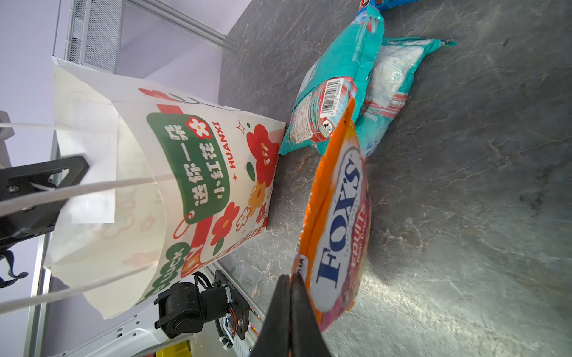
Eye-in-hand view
Of the teal bag at [340, 77] and the surface at [369, 330], the camera is farther from the surface at [369, 330].
In the real scene, the surface at [222, 262] and the surface at [400, 132] are separated by 53.9 centimetres, point to point.
The surface at [222, 262] sits 56.1 centimetres from the camera.
Seen from the camera, the surface at [400, 132] lies at a depth of 21.0 centimetres.
The camera depth at the surface at [73, 230] is 22.7 centimetres.
